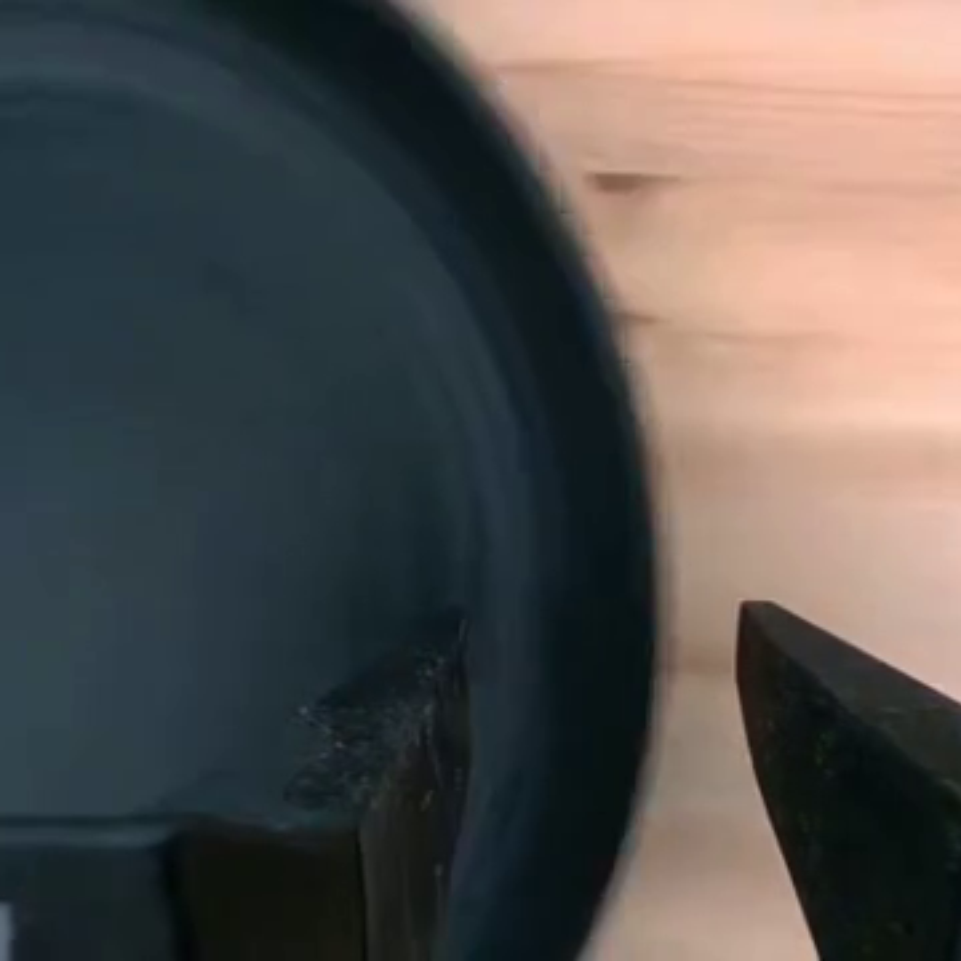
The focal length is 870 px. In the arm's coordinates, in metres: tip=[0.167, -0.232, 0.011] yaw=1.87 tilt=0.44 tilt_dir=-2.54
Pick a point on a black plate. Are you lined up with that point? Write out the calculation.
Black plate: pixel (156, 399)
Spot straight below the gripper: (621, 625)
Gap right in the image ≈ -0.067 m
Gap up in the image ≈ 0.032 m
Image right, in the arm's axes = (cos(yaw), sin(yaw)) = (cos(1.87), sin(1.87)) = (-0.295, 0.956)
Image up, in the arm's axes = (-sin(yaw), cos(yaw)) = (-0.956, -0.295)
Move = gap right × image right + gap up × image up = -0.067 × (-0.295, 0.956) + 0.032 × (-0.956, -0.295) = (-0.011, -0.073) m
Goal = tip + move = (0.167, -0.232) + (-0.011, -0.073) = (0.156, -0.305) m
Length of the move = √((-0.011)² + (-0.073)²) = 0.074 m
Lined up (within 0.02 m)? 0.074 ≥ 0.02, so no
